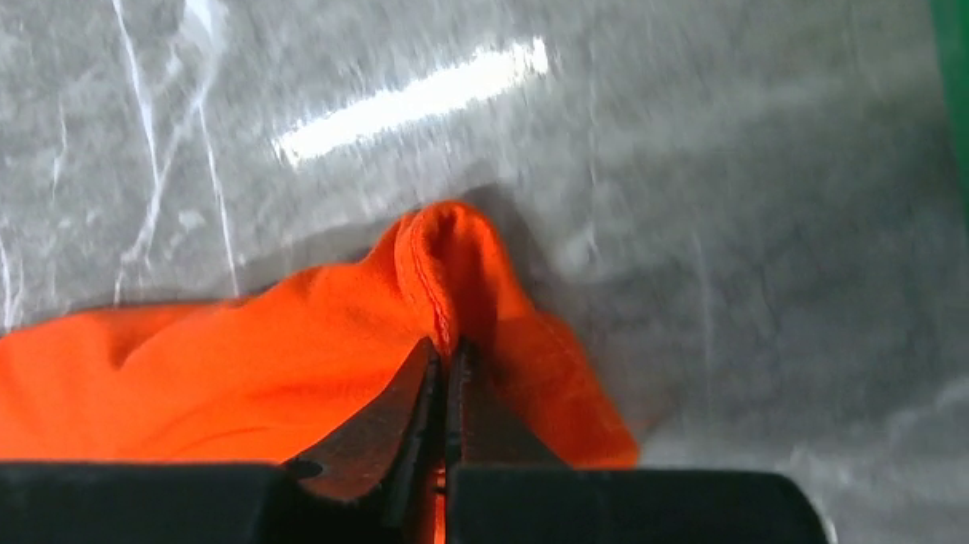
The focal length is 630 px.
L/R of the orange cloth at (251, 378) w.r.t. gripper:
left
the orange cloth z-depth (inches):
7
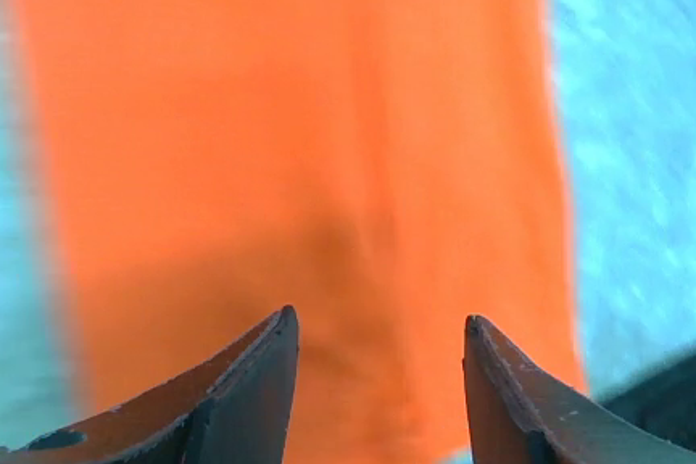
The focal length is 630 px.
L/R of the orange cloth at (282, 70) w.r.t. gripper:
left
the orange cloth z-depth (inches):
9
